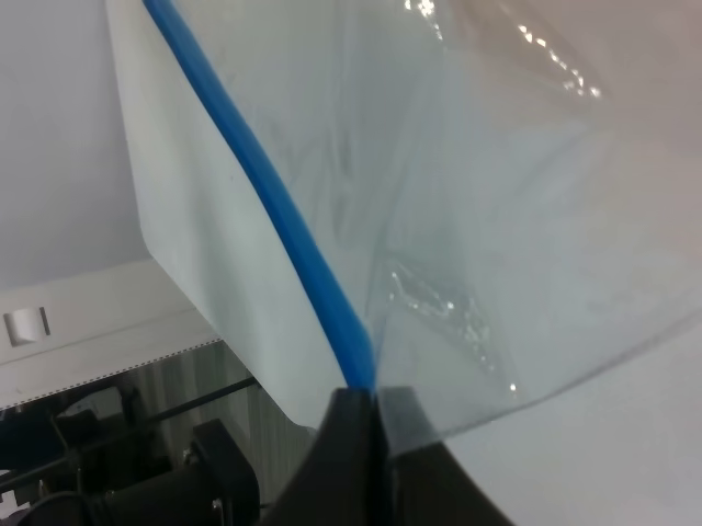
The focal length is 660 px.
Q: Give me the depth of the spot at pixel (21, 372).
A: Roughly 1.340 metres.
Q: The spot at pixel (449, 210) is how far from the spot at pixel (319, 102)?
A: Roughly 0.121 metres.
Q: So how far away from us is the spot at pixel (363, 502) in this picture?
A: Roughly 0.084 metres.
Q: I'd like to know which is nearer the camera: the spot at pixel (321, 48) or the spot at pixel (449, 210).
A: The spot at pixel (449, 210).
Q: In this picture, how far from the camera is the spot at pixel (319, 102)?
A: Roughly 0.385 metres.
